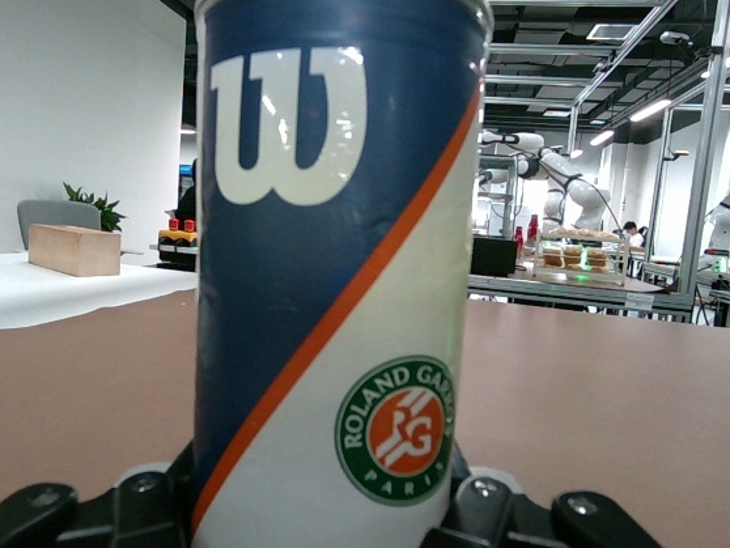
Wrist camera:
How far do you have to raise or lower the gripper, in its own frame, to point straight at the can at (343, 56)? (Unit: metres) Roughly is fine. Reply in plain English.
Measured in the wrist cam image, the can's vertical distance from the end effector's aim line is 0.11 m up.

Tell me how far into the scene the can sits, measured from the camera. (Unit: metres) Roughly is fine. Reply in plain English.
The can appears at a camera distance of 0.09 m.

